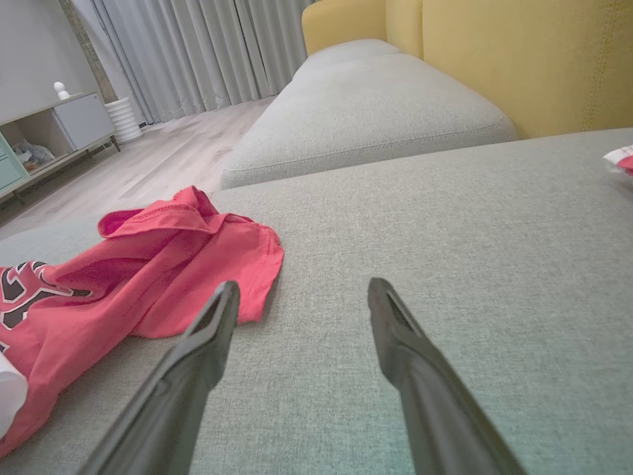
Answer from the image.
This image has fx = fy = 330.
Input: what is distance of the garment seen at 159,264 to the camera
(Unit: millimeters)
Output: Its depth is about 205 millimeters.
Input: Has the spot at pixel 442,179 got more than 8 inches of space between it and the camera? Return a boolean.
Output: true
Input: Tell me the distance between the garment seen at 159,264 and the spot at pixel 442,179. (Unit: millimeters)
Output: About 249 millimeters.
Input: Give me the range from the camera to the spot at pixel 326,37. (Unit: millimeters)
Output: Close to 2606 millimeters.
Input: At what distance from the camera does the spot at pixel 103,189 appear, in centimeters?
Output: Close to 193.1 centimeters.
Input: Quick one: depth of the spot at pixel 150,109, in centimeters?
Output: I'd say 362.6 centimeters.
